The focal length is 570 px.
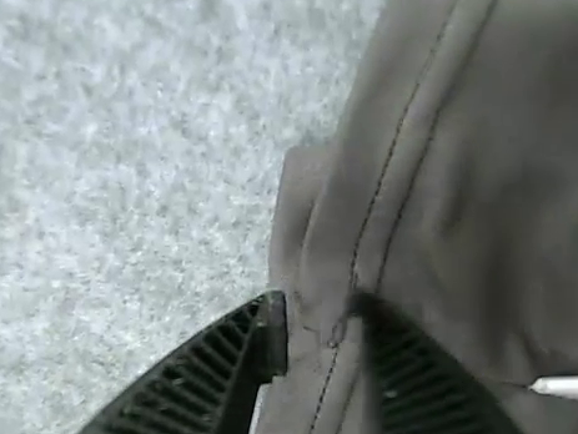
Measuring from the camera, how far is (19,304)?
0.488 ft

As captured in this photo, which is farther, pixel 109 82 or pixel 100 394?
pixel 100 394

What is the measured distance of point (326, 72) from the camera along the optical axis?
127 mm

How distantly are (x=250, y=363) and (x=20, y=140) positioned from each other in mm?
74

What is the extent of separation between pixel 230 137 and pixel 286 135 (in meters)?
0.013

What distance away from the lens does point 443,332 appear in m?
0.137

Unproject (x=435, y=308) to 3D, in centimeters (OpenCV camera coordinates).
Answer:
(3.5, 2.2, 13.6)

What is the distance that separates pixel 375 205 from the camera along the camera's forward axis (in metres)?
0.128

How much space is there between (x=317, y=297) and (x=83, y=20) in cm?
8.1

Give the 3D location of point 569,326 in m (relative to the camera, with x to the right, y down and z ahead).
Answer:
(0.067, 0.026, 0.134)

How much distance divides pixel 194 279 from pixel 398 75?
0.071 m

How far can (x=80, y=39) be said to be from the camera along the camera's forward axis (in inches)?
4.91

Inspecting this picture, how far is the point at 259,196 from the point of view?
13.8cm

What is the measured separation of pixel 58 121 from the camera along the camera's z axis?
131mm

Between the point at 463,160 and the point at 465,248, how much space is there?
0.021 meters

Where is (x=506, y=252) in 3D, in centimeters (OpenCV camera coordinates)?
(5.1, 0.8, 13.2)

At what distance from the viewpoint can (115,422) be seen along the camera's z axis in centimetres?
8.9

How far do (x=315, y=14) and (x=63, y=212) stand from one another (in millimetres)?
76

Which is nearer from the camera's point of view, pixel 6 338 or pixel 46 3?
pixel 46 3

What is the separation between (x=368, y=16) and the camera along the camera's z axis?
0.402ft
